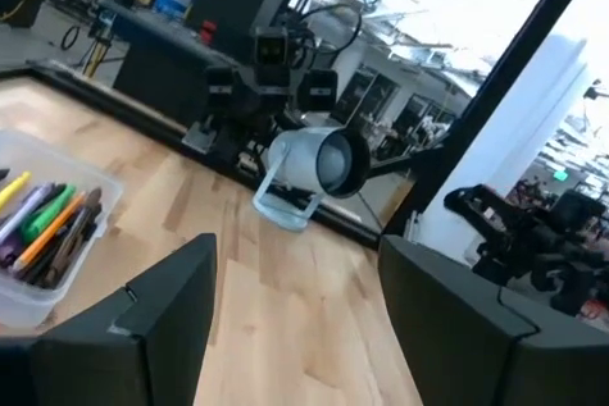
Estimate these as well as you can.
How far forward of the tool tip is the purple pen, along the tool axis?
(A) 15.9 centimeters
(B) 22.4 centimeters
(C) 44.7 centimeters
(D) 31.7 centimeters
(B)
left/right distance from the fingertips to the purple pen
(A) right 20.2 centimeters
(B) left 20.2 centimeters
(B)
